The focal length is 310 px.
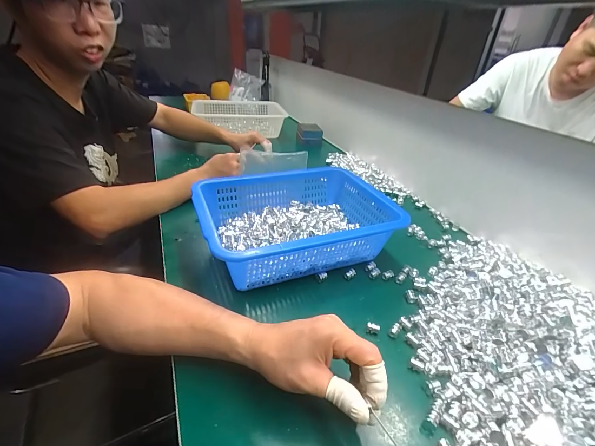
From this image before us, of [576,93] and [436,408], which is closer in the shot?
[436,408]

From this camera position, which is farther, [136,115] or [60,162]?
[136,115]

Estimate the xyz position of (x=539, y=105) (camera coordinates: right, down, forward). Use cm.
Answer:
(84.0, -40.8, 106.9)

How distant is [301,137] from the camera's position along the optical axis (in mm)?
1008

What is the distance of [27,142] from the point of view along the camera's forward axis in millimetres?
494

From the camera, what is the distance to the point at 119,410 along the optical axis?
35.21 inches

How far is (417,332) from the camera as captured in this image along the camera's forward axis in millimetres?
393

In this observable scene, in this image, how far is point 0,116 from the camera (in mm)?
476

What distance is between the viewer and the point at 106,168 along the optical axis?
2.375 feet

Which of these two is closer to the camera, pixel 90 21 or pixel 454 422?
pixel 454 422

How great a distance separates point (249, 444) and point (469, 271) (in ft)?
1.313

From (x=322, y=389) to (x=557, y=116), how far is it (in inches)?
49.78

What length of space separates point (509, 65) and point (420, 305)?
110.3 centimetres

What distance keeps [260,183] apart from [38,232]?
0.417 meters

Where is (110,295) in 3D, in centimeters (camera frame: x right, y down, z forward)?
(-20.9, 8.1, 34.2)

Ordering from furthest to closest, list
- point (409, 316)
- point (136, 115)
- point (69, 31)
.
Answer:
point (136, 115) → point (69, 31) → point (409, 316)

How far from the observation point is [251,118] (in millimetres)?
977

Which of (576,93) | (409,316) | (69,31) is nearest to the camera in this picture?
(409,316)

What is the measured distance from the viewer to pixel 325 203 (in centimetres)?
62.0

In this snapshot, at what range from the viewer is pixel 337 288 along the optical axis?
46.4cm

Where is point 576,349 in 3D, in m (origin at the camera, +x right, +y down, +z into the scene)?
(0.293, 0.132, 0.322)

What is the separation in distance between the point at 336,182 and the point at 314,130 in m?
0.470

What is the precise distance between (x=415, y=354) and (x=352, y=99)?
2.808 ft
